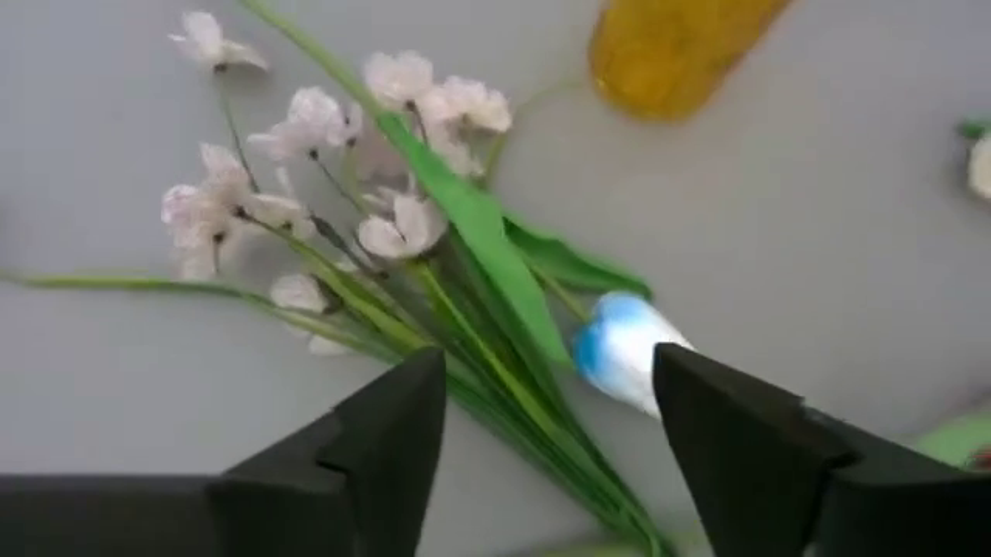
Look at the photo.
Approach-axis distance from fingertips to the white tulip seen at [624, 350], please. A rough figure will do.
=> 6 cm
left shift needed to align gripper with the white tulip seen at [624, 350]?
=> no
